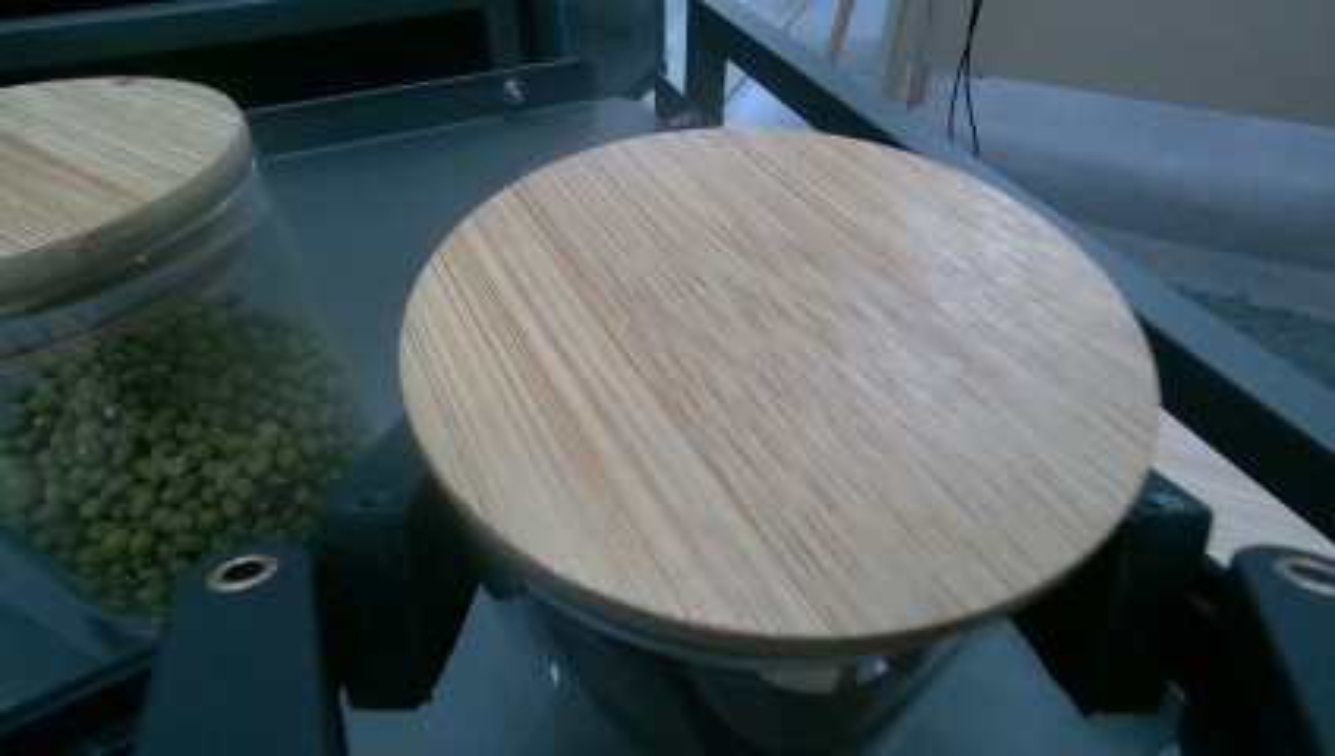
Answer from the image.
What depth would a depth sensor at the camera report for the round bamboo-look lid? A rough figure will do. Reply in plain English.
The round bamboo-look lid sits about 0.05 m away.

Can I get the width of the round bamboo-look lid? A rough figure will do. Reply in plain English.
It measures about 0.05 m.

